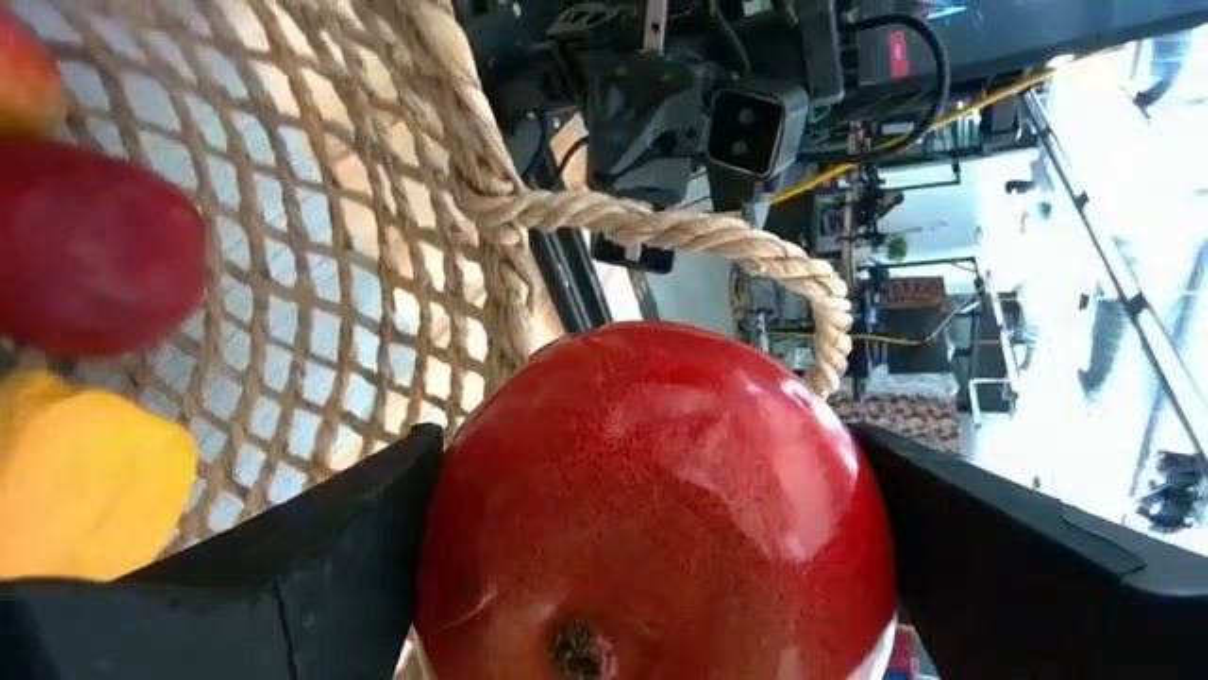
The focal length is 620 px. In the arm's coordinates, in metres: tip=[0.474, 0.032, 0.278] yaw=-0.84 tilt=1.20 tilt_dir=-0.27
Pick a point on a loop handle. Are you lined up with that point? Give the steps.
Loop handle: pixel (659, 238)
Where the gripper would land, going straight down: (31, 444)
Gap right in the picture ≈ 0.051 m
Gap up in the picture ≈ 0.057 m
Picture right, in the arm's axes = (cos(yaw), sin(yaw)) = (cos(-0.84), sin(-0.84)) = (0.667, -0.745)
Picture up, in the arm's axes = (-sin(yaw), cos(yaw)) = (0.745, 0.667)
Move = gap right × picture right + gap up × picture up = 0.051 × (0.667, -0.745) + 0.057 × (0.745, 0.667) = (0.076, 0.000) m
New position = tip + move = (0.474, 0.032) + (0.076, 0.000) = (0.550, 0.032) m
Distance to move = √(0.076² + 0.000²) = 0.076 m
Lined up (within 0.02 m)? 0.076 ≥ 0.02, so no
